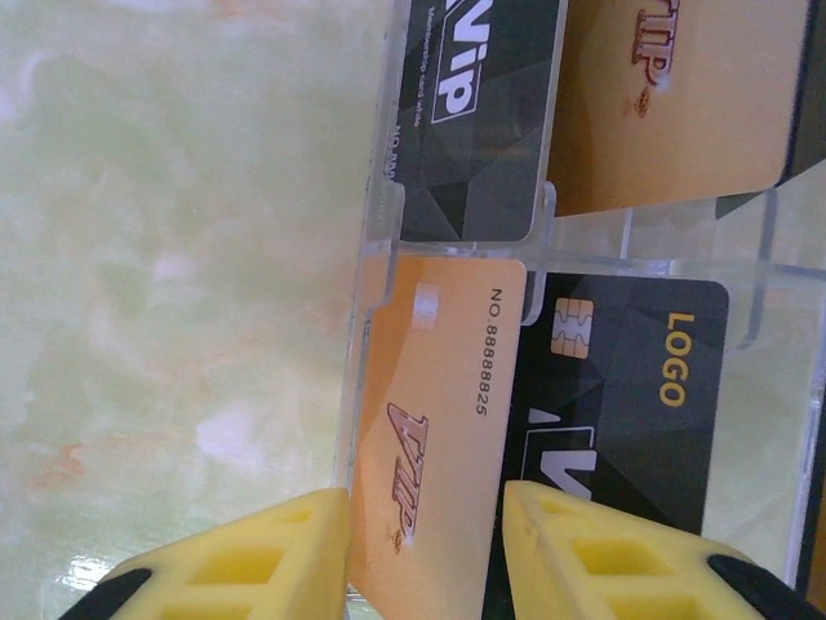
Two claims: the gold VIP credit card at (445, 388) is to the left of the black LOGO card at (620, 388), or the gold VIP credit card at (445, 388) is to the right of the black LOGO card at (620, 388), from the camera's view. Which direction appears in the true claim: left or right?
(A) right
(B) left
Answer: (B)
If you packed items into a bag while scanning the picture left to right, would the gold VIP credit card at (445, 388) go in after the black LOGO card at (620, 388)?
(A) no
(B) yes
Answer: (A)
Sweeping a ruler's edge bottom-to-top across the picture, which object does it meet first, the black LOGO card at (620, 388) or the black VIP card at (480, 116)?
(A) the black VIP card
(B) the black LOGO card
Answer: (B)
